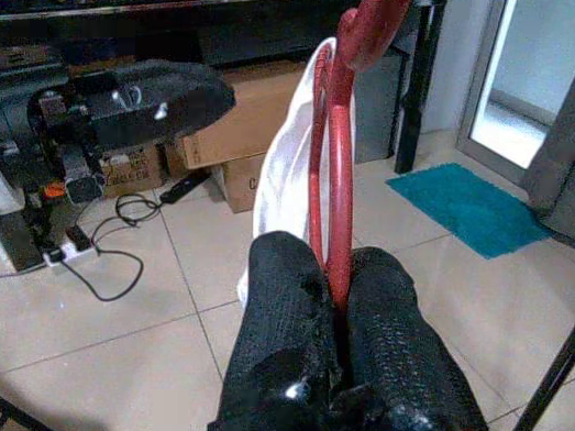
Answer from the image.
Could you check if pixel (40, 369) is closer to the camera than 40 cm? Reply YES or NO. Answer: NO
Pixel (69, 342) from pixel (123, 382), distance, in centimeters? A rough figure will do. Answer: About 19 cm.
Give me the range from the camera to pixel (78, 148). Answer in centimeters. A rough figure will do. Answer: 19 cm or so.
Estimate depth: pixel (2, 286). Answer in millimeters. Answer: Depth: 1210 mm.
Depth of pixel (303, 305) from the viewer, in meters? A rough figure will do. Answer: Estimated at 0.07 m.
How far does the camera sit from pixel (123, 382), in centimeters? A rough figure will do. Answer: It's 96 cm away.
